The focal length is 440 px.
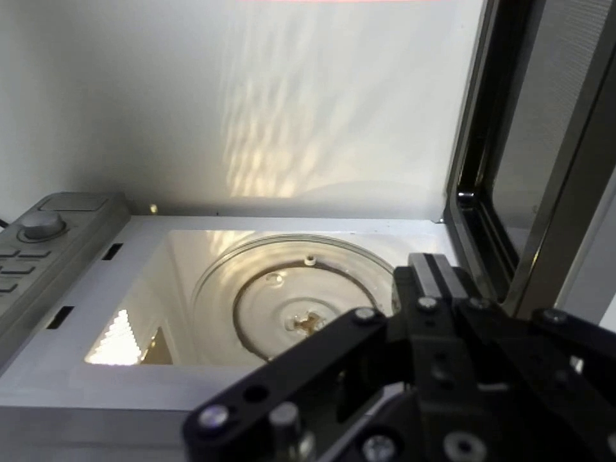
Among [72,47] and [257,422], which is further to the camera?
[72,47]

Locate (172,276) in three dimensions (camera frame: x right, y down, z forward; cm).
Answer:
(-14.4, 4.9, 48.2)

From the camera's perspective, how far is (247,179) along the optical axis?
480mm

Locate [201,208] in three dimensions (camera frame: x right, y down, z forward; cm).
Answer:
(-11.8, -2.6, 50.6)

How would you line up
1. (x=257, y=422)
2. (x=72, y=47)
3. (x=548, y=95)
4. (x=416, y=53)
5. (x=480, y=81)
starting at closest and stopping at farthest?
(x=257, y=422)
(x=548, y=95)
(x=480, y=81)
(x=416, y=53)
(x=72, y=47)

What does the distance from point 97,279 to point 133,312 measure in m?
0.04

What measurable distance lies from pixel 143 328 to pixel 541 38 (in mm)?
406

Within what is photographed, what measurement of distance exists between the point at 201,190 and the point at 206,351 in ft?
0.67

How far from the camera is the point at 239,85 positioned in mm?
425

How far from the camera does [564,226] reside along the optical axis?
0.687 ft

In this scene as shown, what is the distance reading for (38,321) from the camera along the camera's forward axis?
14.03 inches

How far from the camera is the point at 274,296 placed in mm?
512

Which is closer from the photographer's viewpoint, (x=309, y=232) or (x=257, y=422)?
(x=257, y=422)

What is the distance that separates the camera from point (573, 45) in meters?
0.25

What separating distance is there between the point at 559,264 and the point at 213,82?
1.120 feet

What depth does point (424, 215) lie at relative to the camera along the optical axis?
1.585 ft

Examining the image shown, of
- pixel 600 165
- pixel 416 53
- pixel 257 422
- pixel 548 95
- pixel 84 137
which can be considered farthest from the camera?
pixel 84 137

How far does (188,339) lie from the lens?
1.731ft

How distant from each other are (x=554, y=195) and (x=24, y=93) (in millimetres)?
480

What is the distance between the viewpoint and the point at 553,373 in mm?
88

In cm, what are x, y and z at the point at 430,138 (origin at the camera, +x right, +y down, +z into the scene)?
(12.5, -9.3, 43.5)

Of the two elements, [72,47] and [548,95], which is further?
[72,47]

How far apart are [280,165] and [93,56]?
7.81 inches
